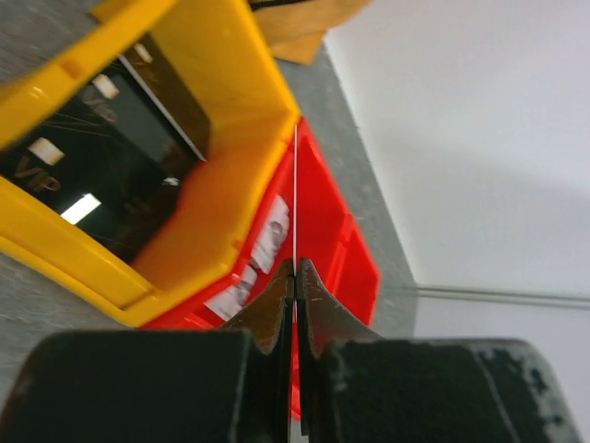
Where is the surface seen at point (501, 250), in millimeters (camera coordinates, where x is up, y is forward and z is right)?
(-63, 805, 452)

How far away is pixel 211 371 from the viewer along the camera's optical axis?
0.107ft

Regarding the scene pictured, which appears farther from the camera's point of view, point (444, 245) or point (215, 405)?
point (444, 245)

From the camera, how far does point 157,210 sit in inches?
9.06

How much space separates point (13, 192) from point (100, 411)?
0.148 metres

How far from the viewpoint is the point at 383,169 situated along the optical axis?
2.269 feet

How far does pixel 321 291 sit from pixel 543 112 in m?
0.569

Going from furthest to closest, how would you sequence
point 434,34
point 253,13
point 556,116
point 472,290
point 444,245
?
point 472,290
point 444,245
point 556,116
point 434,34
point 253,13

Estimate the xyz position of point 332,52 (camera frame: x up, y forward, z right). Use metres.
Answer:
(0.243, 0.513, 0.045)

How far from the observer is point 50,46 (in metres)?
0.194

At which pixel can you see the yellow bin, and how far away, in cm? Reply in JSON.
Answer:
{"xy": [213, 55], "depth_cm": 23.6}

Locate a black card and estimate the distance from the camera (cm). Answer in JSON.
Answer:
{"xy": [84, 175], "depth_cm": 19.1}

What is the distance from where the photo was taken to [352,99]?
575 millimetres

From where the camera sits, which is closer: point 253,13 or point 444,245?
point 253,13

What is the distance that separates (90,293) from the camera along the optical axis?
176 millimetres

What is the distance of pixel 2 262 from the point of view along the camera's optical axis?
0.174 metres

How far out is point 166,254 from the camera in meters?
0.217

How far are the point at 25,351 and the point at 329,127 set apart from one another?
420 millimetres

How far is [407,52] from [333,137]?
156mm
